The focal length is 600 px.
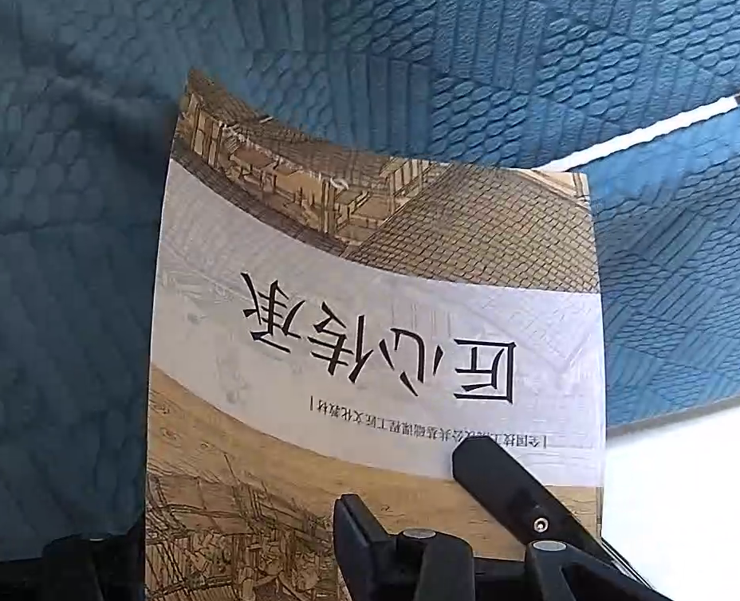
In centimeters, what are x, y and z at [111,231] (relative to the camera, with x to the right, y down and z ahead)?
(-9.1, -2.6, 19.7)

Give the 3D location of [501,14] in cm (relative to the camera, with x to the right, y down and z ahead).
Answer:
(8.2, -16.7, 31.5)

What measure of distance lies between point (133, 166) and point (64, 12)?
7.3 centimetres

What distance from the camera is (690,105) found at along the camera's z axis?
335 millimetres

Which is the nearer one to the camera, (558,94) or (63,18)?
(63,18)

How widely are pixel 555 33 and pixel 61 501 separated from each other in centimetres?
34.5

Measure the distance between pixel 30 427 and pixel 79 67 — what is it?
0.136 m

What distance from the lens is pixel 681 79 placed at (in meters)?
0.323

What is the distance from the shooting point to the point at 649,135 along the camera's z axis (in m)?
0.357

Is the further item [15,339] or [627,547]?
[627,547]

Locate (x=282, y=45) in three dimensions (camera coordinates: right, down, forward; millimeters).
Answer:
(-44, -144, 311)

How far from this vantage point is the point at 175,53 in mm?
248

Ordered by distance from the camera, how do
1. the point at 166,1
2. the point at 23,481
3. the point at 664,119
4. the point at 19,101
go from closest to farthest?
the point at 23,481 < the point at 19,101 < the point at 166,1 < the point at 664,119

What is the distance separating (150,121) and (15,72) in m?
0.060

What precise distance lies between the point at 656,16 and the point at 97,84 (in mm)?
305

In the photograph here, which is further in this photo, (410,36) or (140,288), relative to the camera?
(410,36)

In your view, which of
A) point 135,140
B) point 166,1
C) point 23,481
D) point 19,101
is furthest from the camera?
point 166,1

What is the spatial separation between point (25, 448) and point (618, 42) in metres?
0.365

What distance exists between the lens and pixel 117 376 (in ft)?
0.612

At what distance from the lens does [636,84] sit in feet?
1.094

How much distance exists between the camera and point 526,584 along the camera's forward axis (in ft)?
0.297

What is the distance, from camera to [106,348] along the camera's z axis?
0.607ft

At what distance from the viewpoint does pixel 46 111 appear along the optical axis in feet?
0.594
